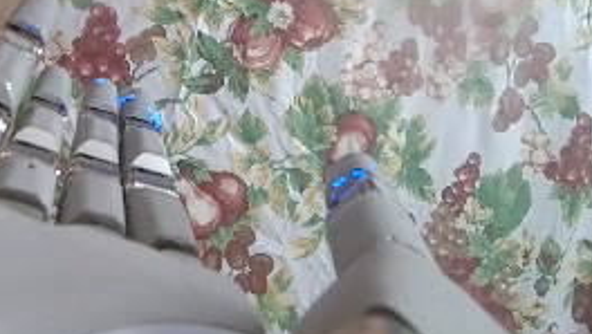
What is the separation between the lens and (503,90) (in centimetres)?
68.1

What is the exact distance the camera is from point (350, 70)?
2.001ft

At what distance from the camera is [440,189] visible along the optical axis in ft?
2.195

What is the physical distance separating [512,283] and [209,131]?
0.416m

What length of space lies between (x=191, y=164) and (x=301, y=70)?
0.530 ft

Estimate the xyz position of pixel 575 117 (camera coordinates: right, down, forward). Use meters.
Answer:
(0.327, -0.063, 0.720)

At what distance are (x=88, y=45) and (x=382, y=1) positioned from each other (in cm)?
34.3

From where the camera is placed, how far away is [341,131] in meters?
0.616

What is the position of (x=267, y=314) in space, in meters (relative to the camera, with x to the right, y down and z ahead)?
(-0.040, 0.157, 0.614)

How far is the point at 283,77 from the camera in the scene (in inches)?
22.98

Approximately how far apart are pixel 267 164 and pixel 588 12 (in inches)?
17.13

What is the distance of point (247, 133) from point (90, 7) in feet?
0.720

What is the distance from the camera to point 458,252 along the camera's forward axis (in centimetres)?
68.8

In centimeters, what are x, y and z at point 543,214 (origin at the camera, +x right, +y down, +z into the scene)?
(28.8, 4.7, 72.3)

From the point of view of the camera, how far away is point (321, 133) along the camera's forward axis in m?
0.608

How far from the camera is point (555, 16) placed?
69.2 cm

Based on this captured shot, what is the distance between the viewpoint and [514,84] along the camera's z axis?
2.248 feet
